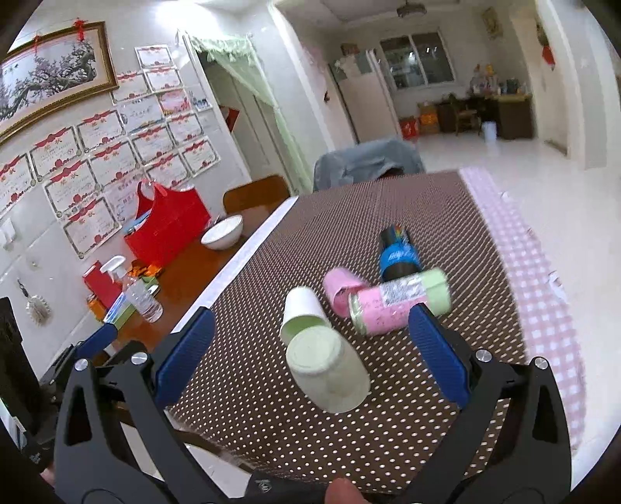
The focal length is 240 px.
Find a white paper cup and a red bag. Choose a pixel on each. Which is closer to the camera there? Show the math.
White paper cup: at (302, 307), depth ≈ 32.5 cm
Red bag: at (179, 216), depth ≈ 96.4 cm
Comparison: 32.5 < 96.4
Closer to the camera: white paper cup
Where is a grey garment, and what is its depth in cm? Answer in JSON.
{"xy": [365, 161], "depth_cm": 100.9}
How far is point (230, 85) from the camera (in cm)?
202.5
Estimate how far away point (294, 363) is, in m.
0.205
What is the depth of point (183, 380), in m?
0.075
